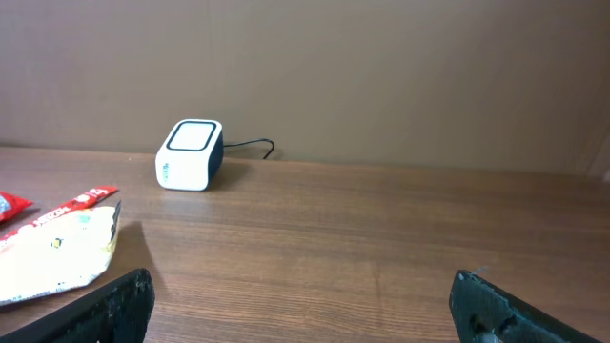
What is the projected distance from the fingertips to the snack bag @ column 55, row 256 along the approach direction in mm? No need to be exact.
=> about 172 mm
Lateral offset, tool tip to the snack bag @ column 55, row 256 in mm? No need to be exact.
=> 250 mm to the left
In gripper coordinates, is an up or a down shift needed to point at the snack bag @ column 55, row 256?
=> down
